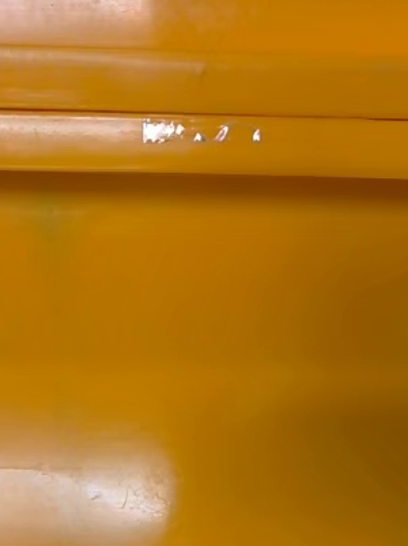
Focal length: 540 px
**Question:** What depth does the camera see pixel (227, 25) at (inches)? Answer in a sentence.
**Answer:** The distance between the lens and pixel (227, 25) is 7.8 in.

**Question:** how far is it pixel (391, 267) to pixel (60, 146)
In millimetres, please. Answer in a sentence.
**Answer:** From pixel (391, 267) to pixel (60, 146) it is 137 mm.

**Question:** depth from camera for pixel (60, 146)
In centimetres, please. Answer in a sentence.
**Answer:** The depth of pixel (60, 146) is 14.8 cm.

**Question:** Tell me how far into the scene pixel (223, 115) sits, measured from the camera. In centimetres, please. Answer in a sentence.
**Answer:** Pixel (223, 115) is at a depth of 14.4 cm.

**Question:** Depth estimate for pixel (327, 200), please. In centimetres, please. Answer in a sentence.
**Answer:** Along the camera's viewing axis, pixel (327, 200) is 21.1 cm out.

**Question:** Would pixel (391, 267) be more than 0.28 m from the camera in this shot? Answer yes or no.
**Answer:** no

